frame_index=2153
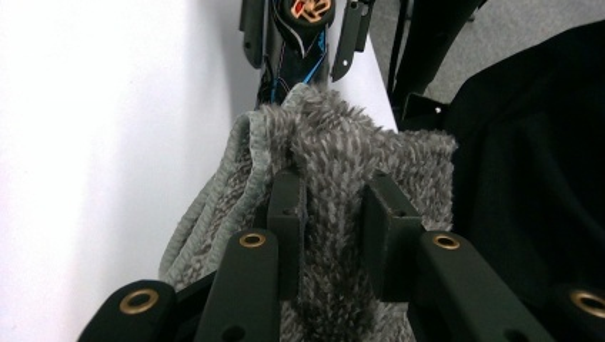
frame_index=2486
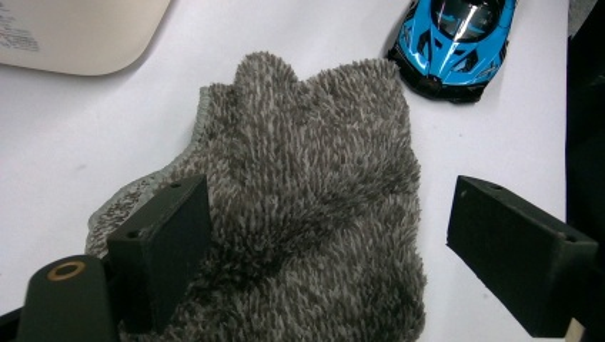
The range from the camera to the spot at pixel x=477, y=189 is 0.086 m.
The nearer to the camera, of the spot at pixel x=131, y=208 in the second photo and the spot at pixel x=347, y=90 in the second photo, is the spot at pixel x=131, y=208 in the second photo.
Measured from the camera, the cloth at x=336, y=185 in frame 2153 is 0.092 m away.
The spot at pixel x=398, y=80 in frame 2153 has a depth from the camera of 0.464 m.
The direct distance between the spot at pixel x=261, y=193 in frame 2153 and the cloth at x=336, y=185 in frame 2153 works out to 0.026 m.
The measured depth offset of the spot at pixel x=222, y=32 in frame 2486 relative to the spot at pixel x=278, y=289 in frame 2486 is 0.091 m.
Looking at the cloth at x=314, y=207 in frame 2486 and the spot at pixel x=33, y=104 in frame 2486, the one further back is the spot at pixel x=33, y=104 in frame 2486.
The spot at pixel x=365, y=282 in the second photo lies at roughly 0.117 m from the camera.
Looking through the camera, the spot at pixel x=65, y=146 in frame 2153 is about 0.180 m away.
